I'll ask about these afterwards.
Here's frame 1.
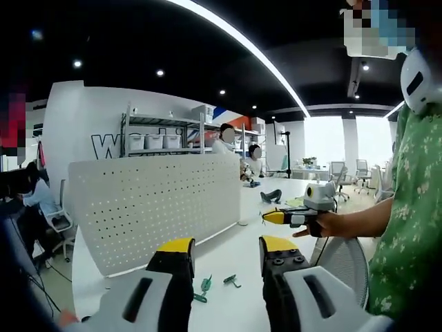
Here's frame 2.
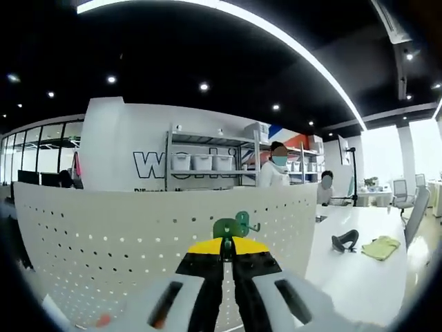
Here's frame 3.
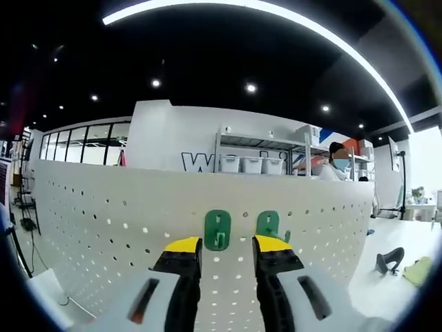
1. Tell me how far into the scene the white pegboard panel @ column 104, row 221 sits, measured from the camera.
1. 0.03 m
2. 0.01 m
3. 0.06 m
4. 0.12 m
4
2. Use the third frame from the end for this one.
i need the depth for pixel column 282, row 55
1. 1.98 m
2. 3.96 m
1
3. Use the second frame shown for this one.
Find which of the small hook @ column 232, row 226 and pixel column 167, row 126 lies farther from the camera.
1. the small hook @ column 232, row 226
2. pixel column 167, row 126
2
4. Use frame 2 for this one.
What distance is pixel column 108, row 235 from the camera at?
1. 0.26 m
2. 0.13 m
2
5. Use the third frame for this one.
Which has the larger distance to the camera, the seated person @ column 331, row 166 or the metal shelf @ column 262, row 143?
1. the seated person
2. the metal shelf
2
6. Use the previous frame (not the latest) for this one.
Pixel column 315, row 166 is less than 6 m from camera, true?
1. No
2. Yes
2
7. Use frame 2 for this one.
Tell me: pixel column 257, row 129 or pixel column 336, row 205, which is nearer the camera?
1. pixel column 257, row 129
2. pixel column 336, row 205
2
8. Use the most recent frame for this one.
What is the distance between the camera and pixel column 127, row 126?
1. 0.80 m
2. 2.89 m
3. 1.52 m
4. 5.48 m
2
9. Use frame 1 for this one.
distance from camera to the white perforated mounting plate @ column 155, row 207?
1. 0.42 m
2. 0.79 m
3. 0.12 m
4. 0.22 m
1
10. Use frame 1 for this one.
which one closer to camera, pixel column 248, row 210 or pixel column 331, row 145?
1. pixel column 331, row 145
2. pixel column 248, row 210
2
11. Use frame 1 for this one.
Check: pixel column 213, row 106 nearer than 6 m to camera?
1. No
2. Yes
2
